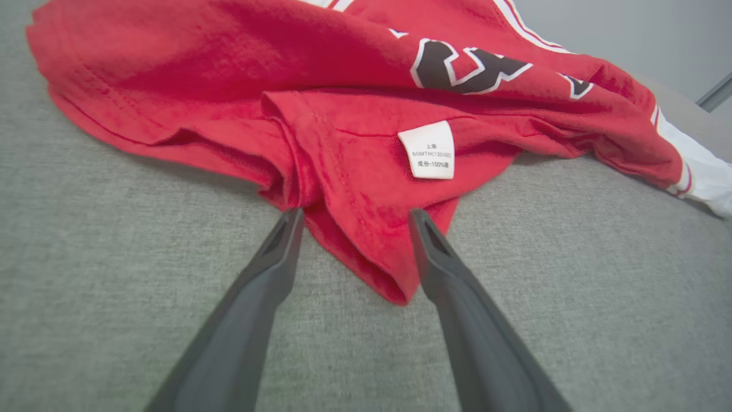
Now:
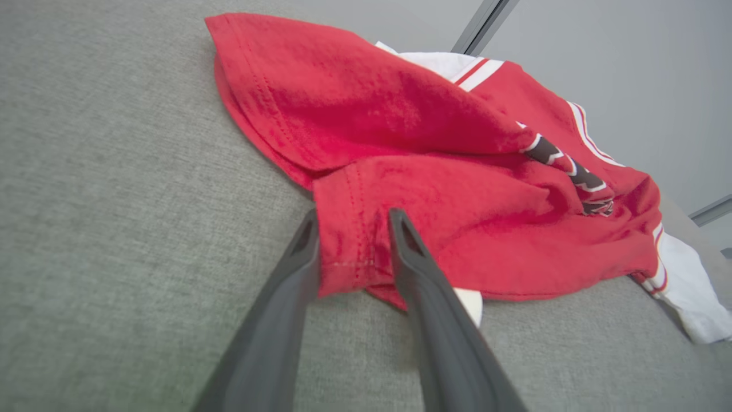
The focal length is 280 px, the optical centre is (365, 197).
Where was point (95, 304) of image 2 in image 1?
out of view
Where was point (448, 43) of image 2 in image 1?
out of view
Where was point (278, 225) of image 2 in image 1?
[109, 209]
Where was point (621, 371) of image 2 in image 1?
[580, 281]
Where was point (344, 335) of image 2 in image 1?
[187, 310]
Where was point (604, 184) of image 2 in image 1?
[531, 72]
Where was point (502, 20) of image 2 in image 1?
out of view
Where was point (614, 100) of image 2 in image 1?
out of view
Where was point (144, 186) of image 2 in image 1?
out of view
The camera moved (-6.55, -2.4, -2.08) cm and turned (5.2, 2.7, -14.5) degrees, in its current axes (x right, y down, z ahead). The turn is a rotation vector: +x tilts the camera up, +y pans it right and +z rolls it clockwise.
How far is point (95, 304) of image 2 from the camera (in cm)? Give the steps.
Same point in image 1: out of view, so can't triangulate
Estimated depth ≈ 8.4 cm
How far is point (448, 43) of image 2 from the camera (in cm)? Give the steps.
Same point in image 1: out of view, so can't triangulate
Estimated depth ≈ 60.8 cm
